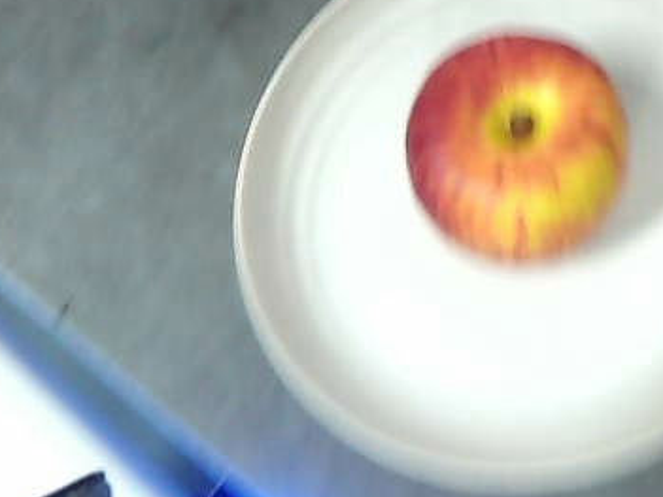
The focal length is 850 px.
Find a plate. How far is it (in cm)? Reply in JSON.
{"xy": [475, 373], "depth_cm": 30.4}
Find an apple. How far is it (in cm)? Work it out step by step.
Position in the image: (516, 131)
Edges: (516, 34), (516, 259)
Apparent size = 259 - 34 = 225 px
Actual size ≈ 6.5 cm
Distance from the camera = focal length × actual size / apparent size = 850 × 6.5 / 225 = 24.6 cm
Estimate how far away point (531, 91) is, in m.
0.245
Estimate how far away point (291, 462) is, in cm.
32.4
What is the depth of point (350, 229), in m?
0.325
